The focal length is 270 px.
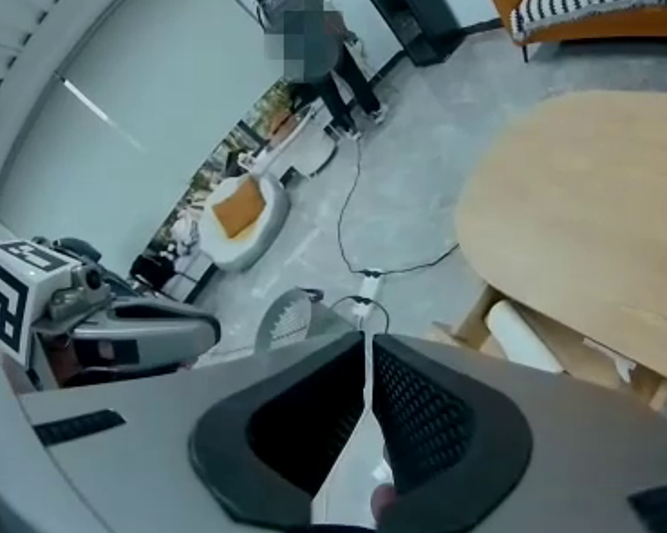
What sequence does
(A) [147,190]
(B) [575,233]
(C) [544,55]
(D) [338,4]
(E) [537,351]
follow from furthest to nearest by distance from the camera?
(A) [147,190] > (D) [338,4] > (C) [544,55] > (E) [537,351] > (B) [575,233]

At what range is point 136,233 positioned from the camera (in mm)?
2572

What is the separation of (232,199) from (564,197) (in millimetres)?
2379

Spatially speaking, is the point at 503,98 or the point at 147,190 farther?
the point at 147,190

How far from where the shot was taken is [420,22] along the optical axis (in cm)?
151.3

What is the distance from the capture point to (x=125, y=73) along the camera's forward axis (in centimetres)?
184.0

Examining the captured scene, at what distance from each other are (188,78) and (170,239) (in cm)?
159.6

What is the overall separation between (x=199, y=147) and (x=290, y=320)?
2.191m

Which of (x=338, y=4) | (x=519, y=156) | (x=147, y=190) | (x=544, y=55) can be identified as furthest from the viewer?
(x=147, y=190)

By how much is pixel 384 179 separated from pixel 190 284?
2.342 meters

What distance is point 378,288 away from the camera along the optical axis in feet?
3.834

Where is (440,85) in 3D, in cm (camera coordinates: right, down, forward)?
(77.4, -130.8, 161.5)

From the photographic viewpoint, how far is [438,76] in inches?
66.72

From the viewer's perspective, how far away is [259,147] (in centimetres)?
262.3

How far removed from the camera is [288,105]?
2.470 m

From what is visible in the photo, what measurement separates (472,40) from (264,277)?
8.441ft

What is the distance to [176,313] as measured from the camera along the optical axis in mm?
215

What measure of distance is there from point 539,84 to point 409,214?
99.2 cm

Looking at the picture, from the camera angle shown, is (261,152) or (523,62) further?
(261,152)

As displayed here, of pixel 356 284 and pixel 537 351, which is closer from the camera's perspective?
pixel 537 351

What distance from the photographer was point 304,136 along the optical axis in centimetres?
219.4

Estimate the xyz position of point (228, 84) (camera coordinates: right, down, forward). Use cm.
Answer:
(-107.6, -170.2, 221.1)

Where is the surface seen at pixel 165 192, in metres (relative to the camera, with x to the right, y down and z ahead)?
(-1.717, -0.673, 2.520)
